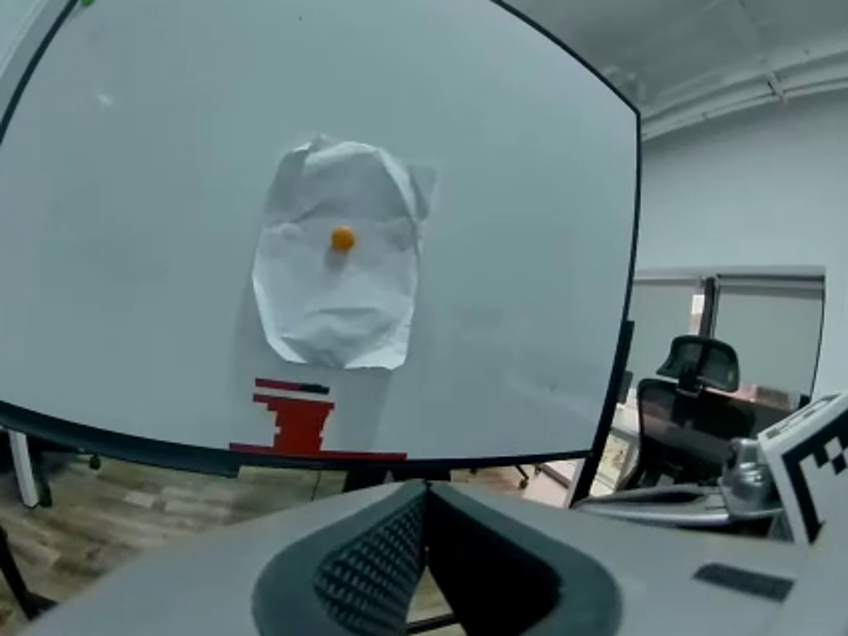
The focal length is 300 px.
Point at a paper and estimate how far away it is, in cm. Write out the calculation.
Location: (332, 308)
Edge pixels: (257, 241), (417, 267)
Span in the image = sqrt((417 - 257)^2 + (267 - 241)^2) = 162 px
Physical span: about 20.7 cm
Depth = focal length * physical span / span in the image = 300 * 20.7 / 162 = 38.3 cm
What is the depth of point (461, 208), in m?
0.426
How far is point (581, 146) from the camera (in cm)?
51.5
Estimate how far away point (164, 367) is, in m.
0.297
